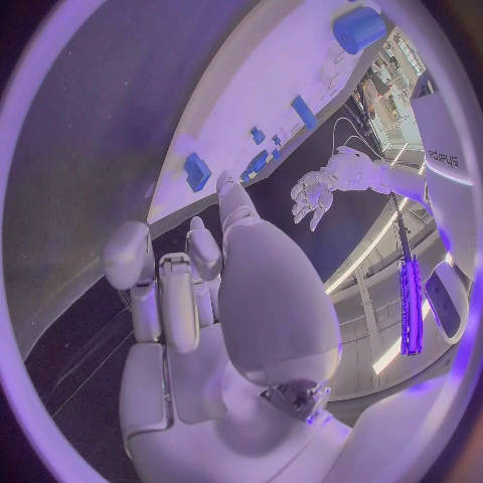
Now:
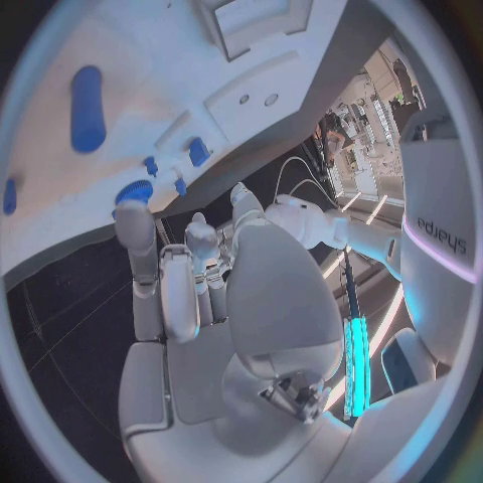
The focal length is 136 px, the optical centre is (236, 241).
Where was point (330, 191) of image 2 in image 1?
[376, 145]
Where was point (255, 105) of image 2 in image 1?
[325, 97]
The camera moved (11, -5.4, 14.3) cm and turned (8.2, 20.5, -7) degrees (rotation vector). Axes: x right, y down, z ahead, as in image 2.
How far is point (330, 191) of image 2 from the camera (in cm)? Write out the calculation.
In image 1: (376, 145)
Lens distortion: too large to triangulate
Depth by eye ~ 66.5 cm
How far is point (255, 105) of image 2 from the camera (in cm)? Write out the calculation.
In image 1: (325, 97)
Lens distortion: too large to triangulate
Depth by eye ~ 14.2 cm
